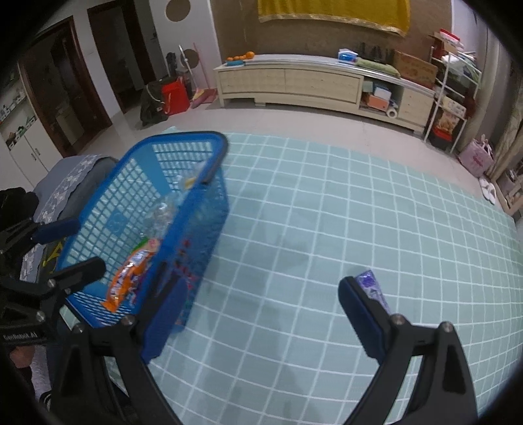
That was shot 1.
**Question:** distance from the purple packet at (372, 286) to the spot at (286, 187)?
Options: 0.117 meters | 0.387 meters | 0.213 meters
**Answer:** 0.213 meters

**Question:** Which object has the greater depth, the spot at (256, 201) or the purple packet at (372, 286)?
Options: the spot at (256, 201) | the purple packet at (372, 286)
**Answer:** the spot at (256, 201)

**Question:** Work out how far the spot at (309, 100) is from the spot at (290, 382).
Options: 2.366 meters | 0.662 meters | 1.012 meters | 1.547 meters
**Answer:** 1.547 meters

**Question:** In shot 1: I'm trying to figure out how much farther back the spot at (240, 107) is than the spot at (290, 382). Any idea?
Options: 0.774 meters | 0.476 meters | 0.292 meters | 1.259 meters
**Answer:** 1.259 meters

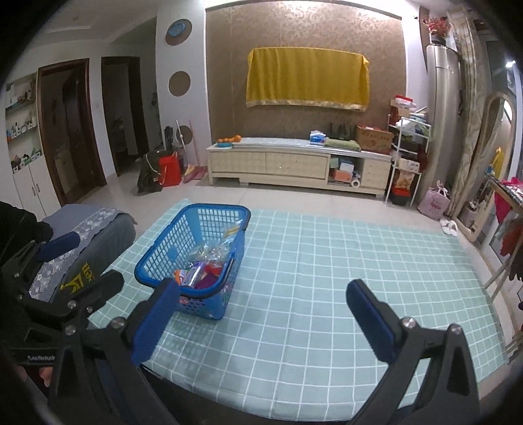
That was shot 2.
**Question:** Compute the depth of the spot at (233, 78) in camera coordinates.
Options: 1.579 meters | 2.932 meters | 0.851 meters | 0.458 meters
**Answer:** 1.579 meters

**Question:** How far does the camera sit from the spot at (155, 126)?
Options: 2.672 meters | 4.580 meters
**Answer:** 2.672 meters

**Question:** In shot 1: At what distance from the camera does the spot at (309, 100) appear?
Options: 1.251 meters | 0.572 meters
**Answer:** 1.251 meters

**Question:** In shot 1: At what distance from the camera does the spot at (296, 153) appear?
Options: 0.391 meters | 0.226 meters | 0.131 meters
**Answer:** 0.391 meters

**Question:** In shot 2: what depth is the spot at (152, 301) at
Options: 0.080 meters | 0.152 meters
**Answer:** 0.080 meters

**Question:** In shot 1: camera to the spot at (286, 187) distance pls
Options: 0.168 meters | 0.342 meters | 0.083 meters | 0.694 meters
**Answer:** 0.342 meters

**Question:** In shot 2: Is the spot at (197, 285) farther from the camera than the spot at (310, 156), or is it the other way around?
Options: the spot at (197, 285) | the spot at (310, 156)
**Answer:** the spot at (310, 156)

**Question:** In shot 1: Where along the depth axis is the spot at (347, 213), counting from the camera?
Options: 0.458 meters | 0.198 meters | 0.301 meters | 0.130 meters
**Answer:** 0.301 meters

